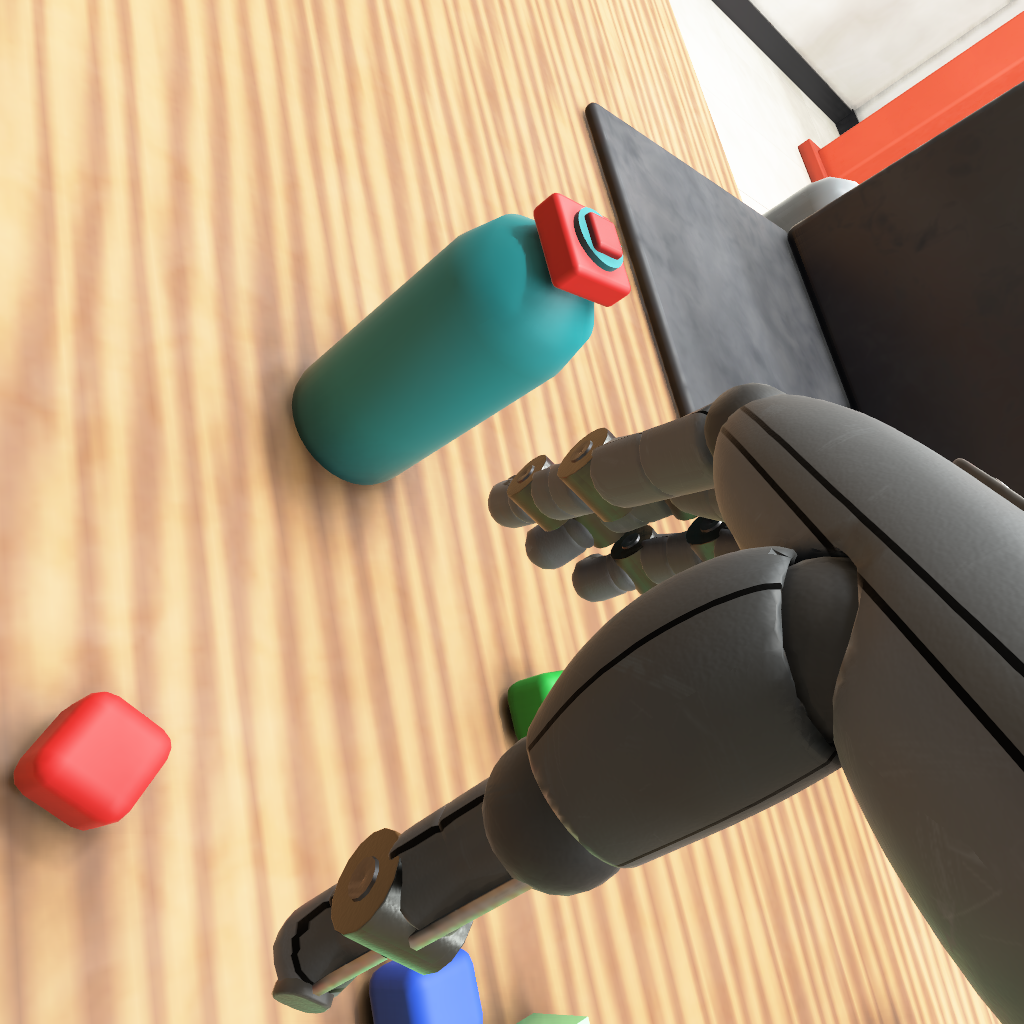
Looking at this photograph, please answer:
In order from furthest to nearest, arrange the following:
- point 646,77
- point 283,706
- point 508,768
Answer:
point 646,77 → point 283,706 → point 508,768

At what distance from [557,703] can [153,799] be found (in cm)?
24.9

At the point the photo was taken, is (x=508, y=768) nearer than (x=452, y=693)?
Yes

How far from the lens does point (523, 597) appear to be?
460 millimetres

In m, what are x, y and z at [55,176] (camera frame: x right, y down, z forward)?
(-0.197, -0.144, 0.346)

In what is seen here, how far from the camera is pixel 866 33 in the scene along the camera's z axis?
499.4 centimetres

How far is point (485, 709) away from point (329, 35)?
0.439 metres

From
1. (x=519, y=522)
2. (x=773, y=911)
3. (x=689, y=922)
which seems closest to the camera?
(x=519, y=522)

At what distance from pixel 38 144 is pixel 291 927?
1.184ft

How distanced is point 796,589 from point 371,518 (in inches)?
13.27

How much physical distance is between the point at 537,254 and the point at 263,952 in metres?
0.278

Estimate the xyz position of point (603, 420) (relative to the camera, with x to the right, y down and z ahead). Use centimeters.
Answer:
(6.7, -6.7, 59.1)

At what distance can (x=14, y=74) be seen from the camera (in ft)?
1.146

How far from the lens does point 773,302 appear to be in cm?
91.2

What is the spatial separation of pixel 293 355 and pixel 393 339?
0.297 ft

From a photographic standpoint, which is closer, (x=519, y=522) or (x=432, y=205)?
(x=519, y=522)

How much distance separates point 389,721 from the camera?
1.201ft

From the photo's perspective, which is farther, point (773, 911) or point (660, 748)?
point (773, 911)

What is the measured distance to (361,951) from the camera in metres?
0.109

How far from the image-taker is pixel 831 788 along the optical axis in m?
0.635

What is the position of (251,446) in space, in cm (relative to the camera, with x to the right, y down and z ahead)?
(-11.9, -3.0, 36.7)

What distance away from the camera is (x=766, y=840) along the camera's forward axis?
0.545 meters

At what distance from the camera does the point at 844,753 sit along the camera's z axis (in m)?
0.071
